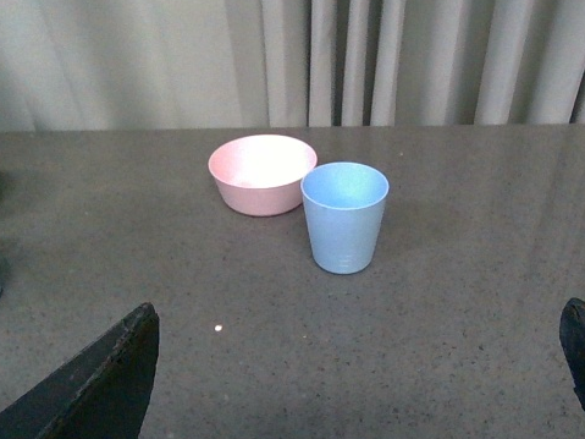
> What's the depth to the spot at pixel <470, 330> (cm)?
38.7 cm
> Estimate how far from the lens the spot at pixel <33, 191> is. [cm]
59.3 cm
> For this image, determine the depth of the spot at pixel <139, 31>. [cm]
65.3 cm
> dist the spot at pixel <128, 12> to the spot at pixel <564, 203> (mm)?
592 mm
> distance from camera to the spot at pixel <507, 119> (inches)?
27.7 in
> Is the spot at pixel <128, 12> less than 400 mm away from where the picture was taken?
no
